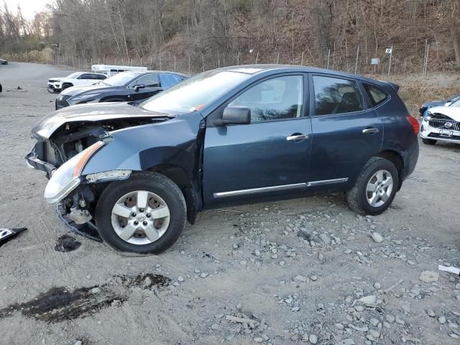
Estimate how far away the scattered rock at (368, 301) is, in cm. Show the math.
Edge pixels: (359, 300), (376, 299)
True span: about 13.9 cm
Span in the image = sqrt((376 - 359)^2 + (300 - 299)^2) = 17 px
Focal length: about 380 px
Depth = focal length * true span / span in the image = 380 * 13.9 / 17 = 310.7 cm
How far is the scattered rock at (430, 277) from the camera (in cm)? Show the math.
Edge pixels: (419, 276), (438, 276)
True span: about 17.3 cm
Span in the image = 438 - 419 = 19 px
Depth = focal length * true span / span in the image = 380 * 17.3 / 19 = 346.0 cm
